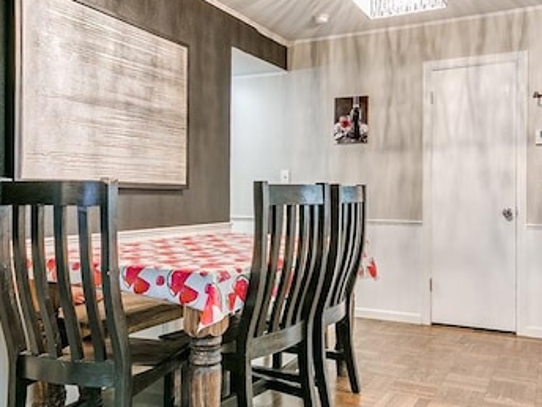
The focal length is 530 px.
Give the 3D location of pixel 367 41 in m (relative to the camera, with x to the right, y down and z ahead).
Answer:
(0.76, -1.26, 3.99)

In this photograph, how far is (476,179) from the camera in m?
3.60

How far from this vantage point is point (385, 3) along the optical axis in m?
2.25

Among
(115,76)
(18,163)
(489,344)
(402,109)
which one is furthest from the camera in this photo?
(402,109)

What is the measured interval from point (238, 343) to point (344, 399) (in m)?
0.92

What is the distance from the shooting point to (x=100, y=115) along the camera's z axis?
8.75ft

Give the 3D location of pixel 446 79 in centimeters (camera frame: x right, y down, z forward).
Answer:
(129, -90, 371)

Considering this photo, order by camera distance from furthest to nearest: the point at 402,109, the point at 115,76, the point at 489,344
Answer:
the point at 402,109 > the point at 489,344 > the point at 115,76

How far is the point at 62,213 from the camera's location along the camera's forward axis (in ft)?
5.03

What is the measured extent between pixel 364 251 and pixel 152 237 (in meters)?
1.19

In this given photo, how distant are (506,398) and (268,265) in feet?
4.85

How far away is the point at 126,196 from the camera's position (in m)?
2.88

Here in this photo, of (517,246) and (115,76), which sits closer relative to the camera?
(115,76)

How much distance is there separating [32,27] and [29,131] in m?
0.44

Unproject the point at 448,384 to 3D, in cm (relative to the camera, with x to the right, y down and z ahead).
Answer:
(90, 91, 263)

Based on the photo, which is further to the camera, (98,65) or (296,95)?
(296,95)

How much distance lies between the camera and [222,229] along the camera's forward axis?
363cm

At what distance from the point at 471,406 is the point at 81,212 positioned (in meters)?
1.88

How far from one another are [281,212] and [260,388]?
2.44ft

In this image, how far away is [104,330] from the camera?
5.88 ft

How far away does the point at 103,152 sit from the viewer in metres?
2.68

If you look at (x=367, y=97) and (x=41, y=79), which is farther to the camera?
(x=367, y=97)

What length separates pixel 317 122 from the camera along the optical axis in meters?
4.21
